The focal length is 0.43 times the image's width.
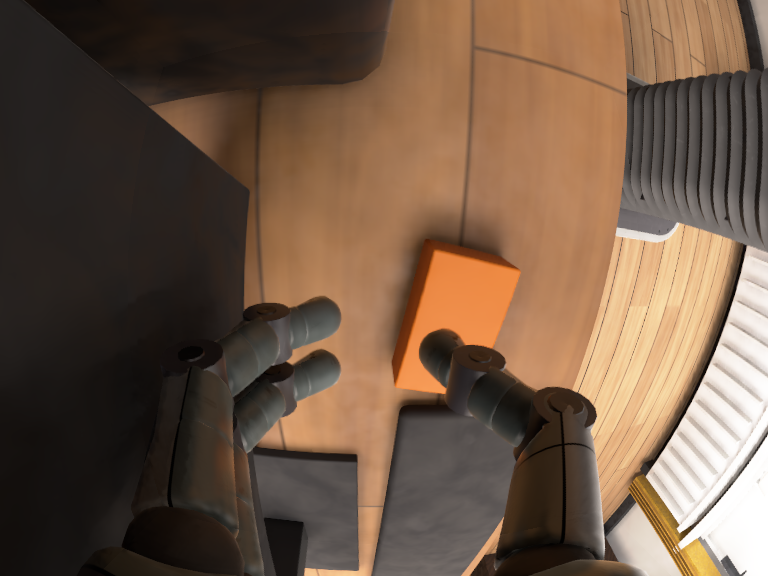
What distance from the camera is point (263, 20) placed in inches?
2.94

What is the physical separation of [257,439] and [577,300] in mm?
256

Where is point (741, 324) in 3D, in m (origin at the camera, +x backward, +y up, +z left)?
(-0.944, -0.189, -1.847)

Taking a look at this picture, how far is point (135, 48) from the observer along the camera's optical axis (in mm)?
70

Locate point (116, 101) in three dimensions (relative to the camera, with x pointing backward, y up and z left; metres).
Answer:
(-0.051, 0.045, 0.064)

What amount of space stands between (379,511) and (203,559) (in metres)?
0.378

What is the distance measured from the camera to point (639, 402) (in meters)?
1.318

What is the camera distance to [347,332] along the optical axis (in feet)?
0.786

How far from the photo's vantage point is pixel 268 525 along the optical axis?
0.979 feet

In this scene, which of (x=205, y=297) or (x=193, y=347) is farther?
(x=205, y=297)

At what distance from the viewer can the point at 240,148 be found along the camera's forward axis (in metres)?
0.190

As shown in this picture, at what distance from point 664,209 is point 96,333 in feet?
2.594

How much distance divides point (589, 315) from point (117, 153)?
31.6 cm

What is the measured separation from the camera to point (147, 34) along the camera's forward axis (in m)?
0.064

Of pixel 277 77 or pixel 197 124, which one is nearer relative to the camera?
pixel 277 77

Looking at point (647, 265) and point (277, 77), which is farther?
point (647, 265)

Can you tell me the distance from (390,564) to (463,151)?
0.521 meters

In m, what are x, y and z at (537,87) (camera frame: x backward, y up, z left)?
(-0.183, 0.142, -0.109)

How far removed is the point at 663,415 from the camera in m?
1.400

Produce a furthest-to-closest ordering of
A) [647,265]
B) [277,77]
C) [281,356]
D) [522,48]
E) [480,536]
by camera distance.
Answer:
[647,265], [480,536], [522,48], [277,77], [281,356]

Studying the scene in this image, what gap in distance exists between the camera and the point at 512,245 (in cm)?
22.3

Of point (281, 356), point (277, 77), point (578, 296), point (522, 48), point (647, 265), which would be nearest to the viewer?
point (281, 356)

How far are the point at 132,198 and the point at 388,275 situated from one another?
17.5 cm
